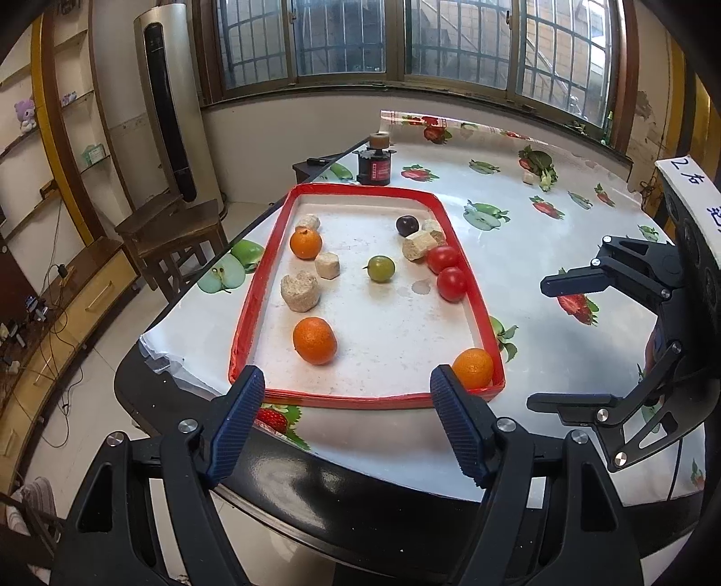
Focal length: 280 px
The spot at pixel [347, 83] sits 4.1 feet from the camera.
The camera is separated from the spot at pixel [216, 119] by 5.1 feet.
Of the spot at pixel [274, 281] and the spot at pixel [167, 135], the one nearer the lens is the spot at pixel [274, 281].
The distance between the lens and the spot at pixel [207, 103] is 4.8 feet.
The camera is separated from the spot at pixel [181, 360] by 0.7 feet.
